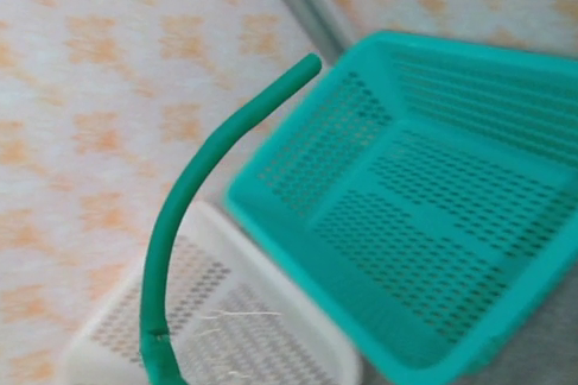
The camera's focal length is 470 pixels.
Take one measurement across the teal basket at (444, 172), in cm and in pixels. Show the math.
Actual size ≈ 26.0 cm
Edges: (325, 310), (547, 56)
Size in pixels = sqrt((547 - 325)^2 + (310 - 56)^2) = 337 px
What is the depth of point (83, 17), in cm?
46.3
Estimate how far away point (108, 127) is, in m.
0.519
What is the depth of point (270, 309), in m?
0.529
